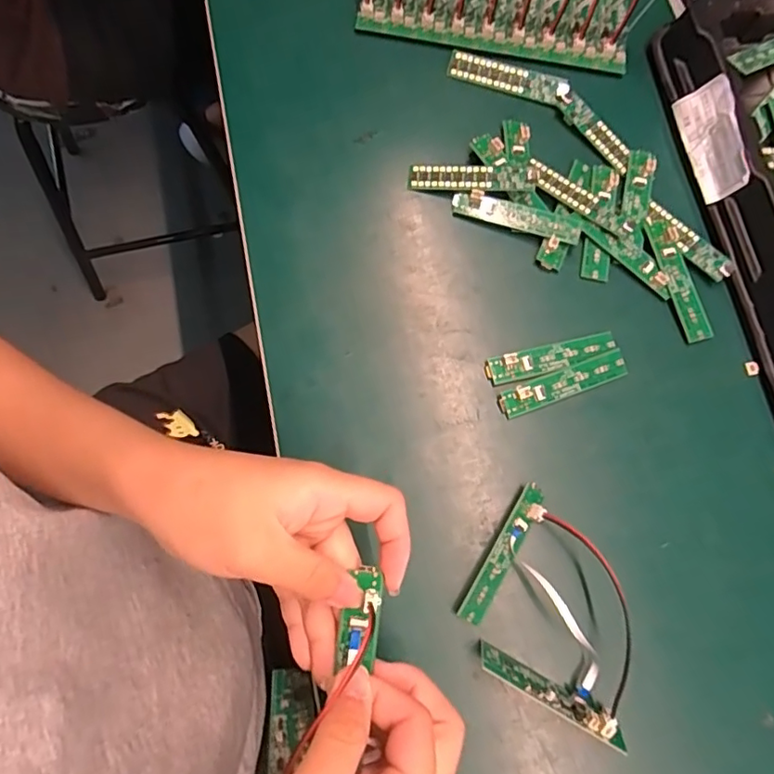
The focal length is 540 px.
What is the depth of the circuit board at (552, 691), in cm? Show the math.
Endpoints: (478, 647), (622, 734)
True size ~ 8.8 cm
Apparent size = sqrt((622 - 478)**2 + (734 - 647)**2) = 168 px
Distance = focal length * true size / apparent size = 540 * 8.8 / 168 = 28.3 cm
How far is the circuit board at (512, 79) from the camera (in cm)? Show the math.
Endpoints: (449, 61), (576, 96)
True size ~ 9.3 cm
Apparent size = sqrt((576 - 449)**2 + (96 - 61)**2) = 132 px
Distance = focal length * true size / apparent size = 540 * 9.3 / 132 = 38.0 cm
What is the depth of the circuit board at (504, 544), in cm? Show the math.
Endpoints: (538, 487), (464, 620)
True size ~ 8.6 cm
Apparent size = sqrt((538 - 464)**2 + (620 - 487)**2) = 152 px
Distance = focal length * true size / apparent size = 540 * 8.6 / 152 = 30.6 cm
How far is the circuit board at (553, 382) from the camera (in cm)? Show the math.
Endpoints: (500, 408), (624, 360)
True size ~ 8.3 cm
Apparent size = sqrt((624 - 500)**2 + (408 - 360)**2) = 133 px
Distance = focal length * true size / apparent size = 540 * 8.3 / 133 = 33.7 cm
